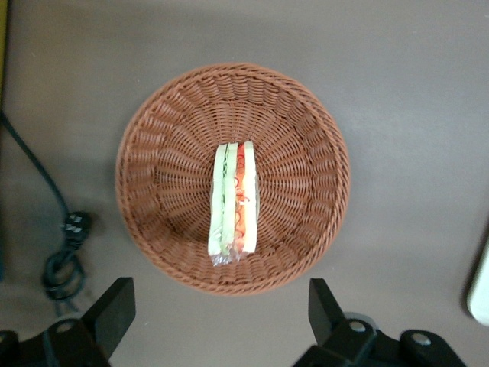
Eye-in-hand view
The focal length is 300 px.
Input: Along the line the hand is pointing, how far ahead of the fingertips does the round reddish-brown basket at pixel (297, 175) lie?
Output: The remaining forward travel before the fingers are even with the round reddish-brown basket at pixel (297, 175) is 25.0 centimeters.
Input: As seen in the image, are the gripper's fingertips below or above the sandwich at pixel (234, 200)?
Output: In the image, the gripper's fingertips are below the sandwich at pixel (234, 200).
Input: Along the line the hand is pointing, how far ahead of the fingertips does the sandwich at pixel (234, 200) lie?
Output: The remaining forward travel before the fingers are even with the sandwich at pixel (234, 200) is 17.1 centimeters.
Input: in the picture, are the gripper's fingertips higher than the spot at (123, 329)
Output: Yes.
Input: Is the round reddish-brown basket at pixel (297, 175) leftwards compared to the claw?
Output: No.
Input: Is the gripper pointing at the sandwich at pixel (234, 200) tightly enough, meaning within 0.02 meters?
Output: Yes.
